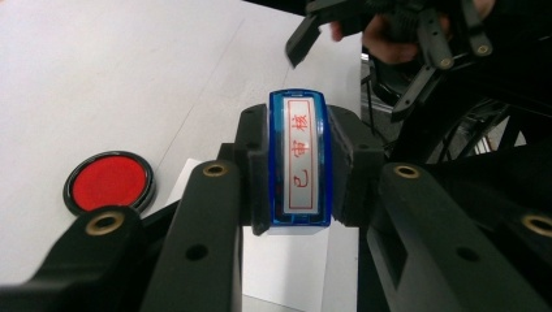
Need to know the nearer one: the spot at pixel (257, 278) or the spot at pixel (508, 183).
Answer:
The spot at pixel (257, 278).
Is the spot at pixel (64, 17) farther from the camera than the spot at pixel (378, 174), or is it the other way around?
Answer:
The spot at pixel (64, 17).
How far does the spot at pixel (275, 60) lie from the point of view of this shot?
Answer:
15.8 inches.
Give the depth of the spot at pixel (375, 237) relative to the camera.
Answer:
3.3 inches.
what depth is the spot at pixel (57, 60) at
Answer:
12.9 inches.
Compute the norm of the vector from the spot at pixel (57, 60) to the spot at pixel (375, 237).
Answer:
15.7 inches.
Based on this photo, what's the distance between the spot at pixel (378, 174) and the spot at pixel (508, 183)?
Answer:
13.4 inches.
